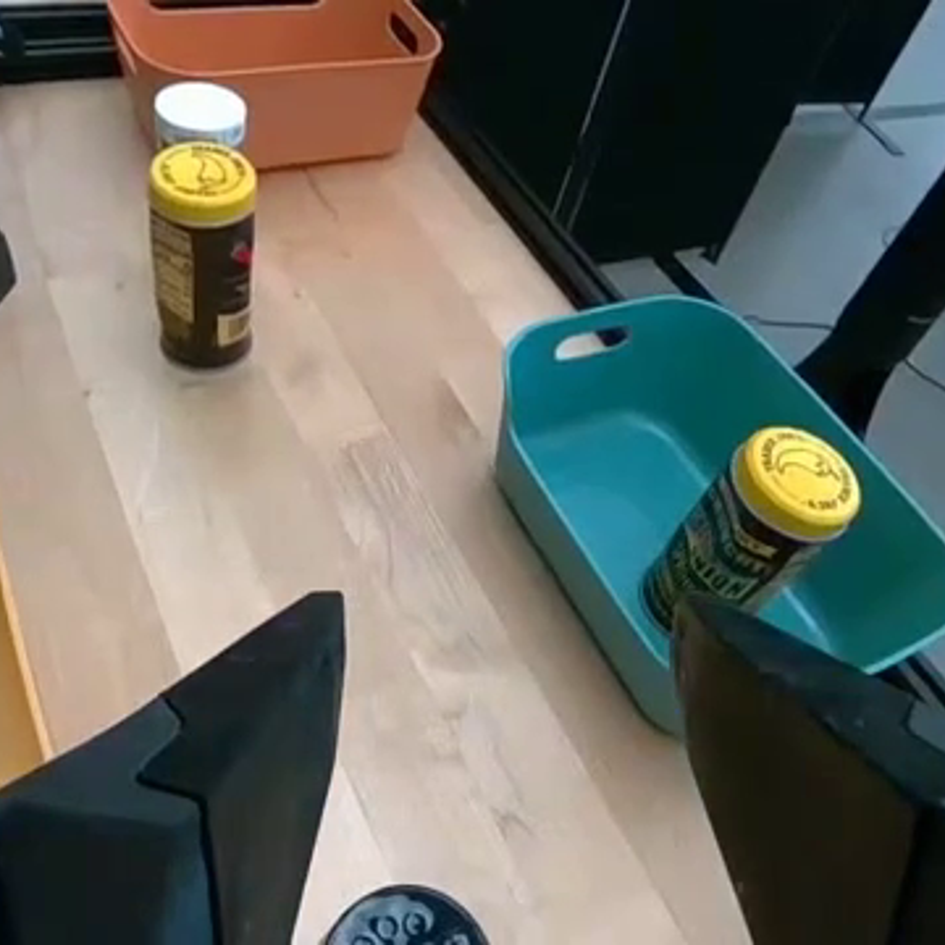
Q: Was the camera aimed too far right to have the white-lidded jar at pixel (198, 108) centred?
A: Yes.
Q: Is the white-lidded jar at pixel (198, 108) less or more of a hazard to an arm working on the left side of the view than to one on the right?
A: More.
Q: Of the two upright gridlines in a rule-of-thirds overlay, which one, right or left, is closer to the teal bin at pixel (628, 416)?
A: Right.
